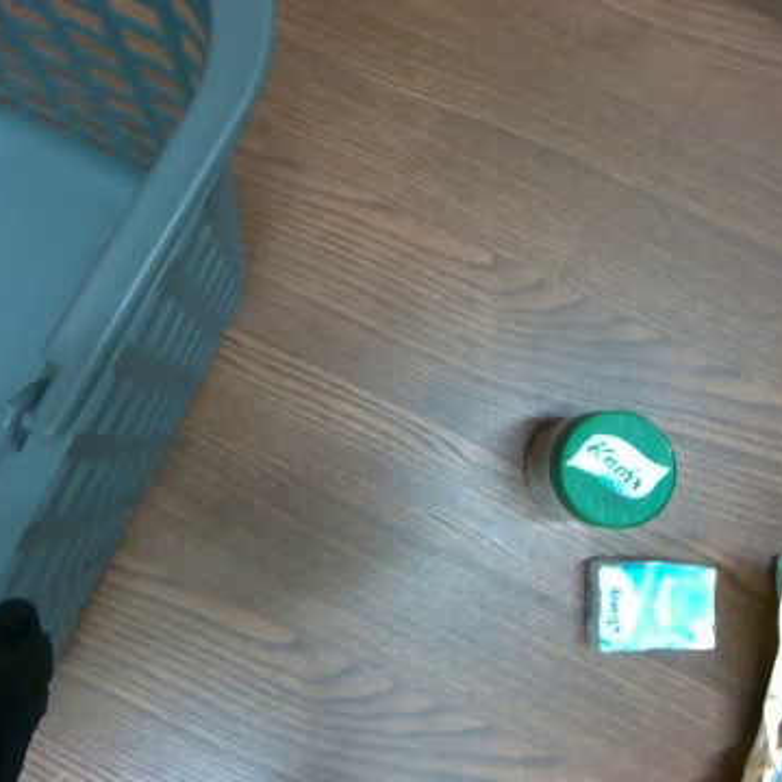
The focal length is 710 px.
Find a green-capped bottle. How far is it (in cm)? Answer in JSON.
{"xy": [598, 465], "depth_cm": 38.7}
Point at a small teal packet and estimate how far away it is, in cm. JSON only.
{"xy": [650, 598], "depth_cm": 43.5}
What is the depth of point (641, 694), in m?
0.457
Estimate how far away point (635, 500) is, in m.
0.385
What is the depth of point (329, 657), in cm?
45.2
